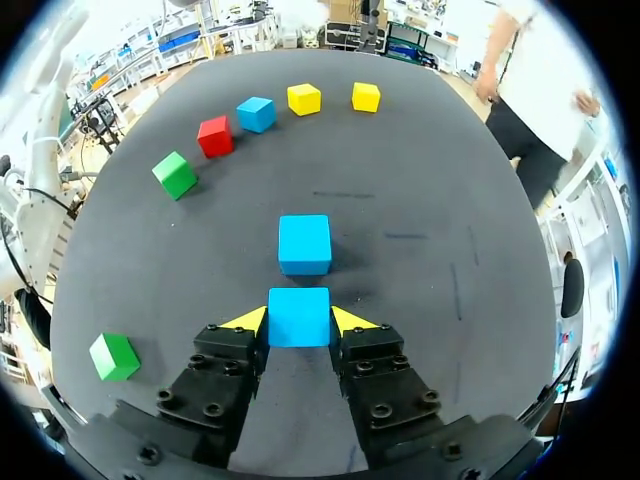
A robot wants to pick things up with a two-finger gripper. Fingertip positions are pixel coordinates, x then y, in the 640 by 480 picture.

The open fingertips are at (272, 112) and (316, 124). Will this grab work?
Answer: No

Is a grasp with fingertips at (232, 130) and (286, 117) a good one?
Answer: No

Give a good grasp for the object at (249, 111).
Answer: [[231, 123], [281, 110]]

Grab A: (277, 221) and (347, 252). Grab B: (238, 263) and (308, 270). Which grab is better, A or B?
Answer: A

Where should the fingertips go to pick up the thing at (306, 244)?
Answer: [[267, 250], [344, 250]]

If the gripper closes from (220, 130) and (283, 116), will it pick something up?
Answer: No

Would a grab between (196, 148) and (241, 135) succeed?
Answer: Yes

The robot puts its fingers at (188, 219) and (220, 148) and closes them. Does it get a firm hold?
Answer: No

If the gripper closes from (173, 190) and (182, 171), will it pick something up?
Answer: No

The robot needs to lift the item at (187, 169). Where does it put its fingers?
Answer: [[166, 205], [188, 159]]

